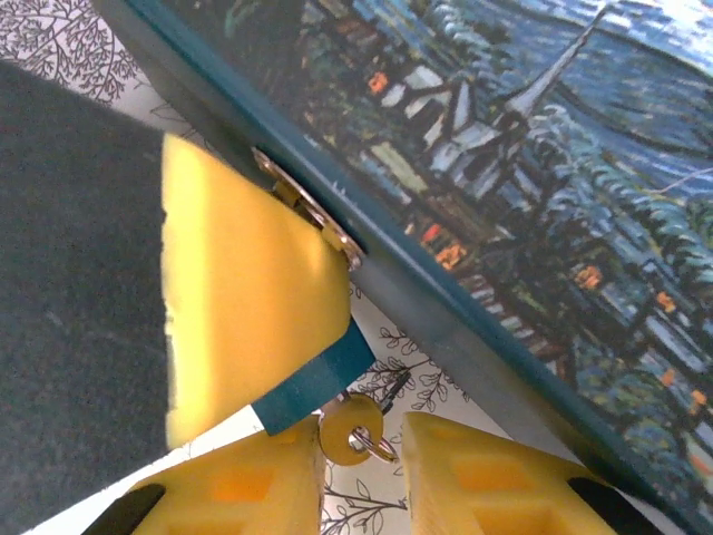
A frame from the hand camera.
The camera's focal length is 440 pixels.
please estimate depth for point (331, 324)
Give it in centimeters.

Looks like 7.3 cm.

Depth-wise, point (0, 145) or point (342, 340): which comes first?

Closer: point (0, 145)

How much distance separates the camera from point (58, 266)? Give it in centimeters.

I'd estimate 4.4 cm.

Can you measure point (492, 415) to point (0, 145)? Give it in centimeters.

11.2 cm or so.

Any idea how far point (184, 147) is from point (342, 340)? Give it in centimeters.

About 4.3 cm apart.

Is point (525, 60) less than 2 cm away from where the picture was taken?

No

